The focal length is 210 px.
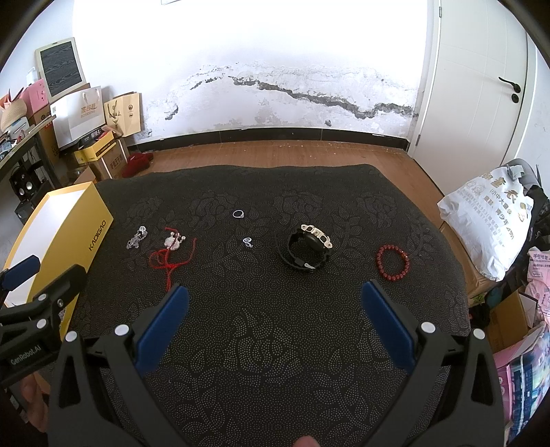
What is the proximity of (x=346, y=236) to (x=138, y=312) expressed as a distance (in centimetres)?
34.6

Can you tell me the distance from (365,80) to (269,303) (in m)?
1.61

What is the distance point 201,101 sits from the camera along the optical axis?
1.27 m

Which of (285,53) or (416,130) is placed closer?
(285,53)

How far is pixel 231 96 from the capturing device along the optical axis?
4.179 feet

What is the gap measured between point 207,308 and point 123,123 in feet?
5.33

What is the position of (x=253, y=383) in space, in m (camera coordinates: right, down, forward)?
(-0.025, 0.177, 0.187)

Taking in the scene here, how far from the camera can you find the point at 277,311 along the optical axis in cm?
25.2

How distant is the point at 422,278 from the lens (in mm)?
271

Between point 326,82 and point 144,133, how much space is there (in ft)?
4.86

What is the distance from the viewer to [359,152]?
1447 mm

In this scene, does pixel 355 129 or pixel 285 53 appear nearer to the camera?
pixel 285 53

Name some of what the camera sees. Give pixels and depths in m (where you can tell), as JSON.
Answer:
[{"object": "white printed bag", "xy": [488, 219]}, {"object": "watch", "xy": [309, 250], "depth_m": 0.311}]

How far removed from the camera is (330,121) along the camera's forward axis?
1426 mm

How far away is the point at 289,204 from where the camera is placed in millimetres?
387

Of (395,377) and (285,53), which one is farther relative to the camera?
(285,53)

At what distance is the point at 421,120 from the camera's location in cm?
121.6

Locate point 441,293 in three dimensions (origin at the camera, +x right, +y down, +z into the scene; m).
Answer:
(0.265, 0.109, 0.248)
